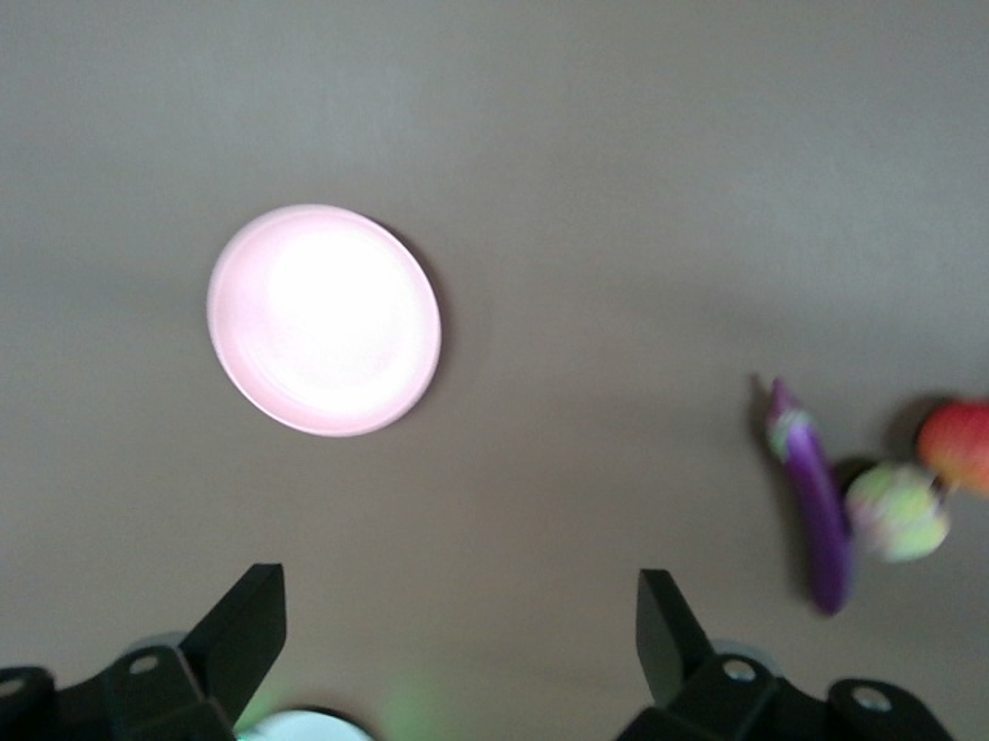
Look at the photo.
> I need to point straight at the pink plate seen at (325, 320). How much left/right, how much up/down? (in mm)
Roughly 144 millimetres to the left and 80 millimetres up.
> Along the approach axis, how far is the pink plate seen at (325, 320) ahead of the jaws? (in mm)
It's 372 millimetres.
